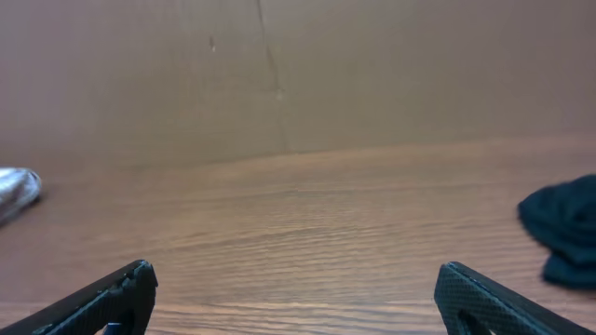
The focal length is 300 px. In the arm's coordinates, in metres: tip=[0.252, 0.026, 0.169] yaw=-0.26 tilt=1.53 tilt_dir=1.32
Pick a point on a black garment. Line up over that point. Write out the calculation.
Black garment: at (557, 209)
Going straight down, the gripper lands: below the picture
Error right in the picture ≈ 0.282 m
Error up in the picture ≈ 0.225 m
Picture right, in the arm's axes = (cos(yaw), sin(yaw)) = (cos(-0.26), sin(-0.26)) = (0.966, -0.257)
Picture up, in the arm's axes = (-sin(yaw), cos(yaw)) = (0.257, 0.966)
Move = error right × picture right + error up × picture up = 0.282 × (0.966, -0.257) + 0.225 × (0.257, 0.966) = (0.330, 0.145) m
Target = tip + move = (0.252, 0.026) + (0.330, 0.145) = (0.582, 0.171) m
Length of the move = √(0.330² + 0.145²) = 0.360 m
Lined up to begin with (within 0.02 m)? 0.360 ≥ 0.02, so no
